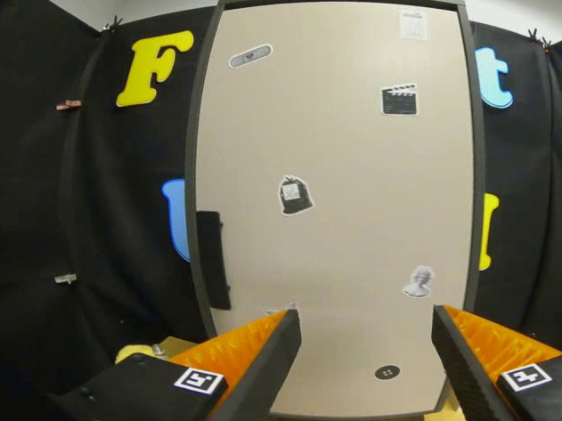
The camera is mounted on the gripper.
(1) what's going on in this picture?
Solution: a gripper with black and orange fingers is in front of a beige panel dotted with stickers, with black fabric and colorful letters on either side.
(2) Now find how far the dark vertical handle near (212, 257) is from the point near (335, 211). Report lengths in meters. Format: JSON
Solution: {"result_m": 0.176}
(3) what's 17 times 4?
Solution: 68
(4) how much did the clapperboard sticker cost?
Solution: can't tell from the photo
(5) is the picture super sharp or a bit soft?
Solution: a bit soft
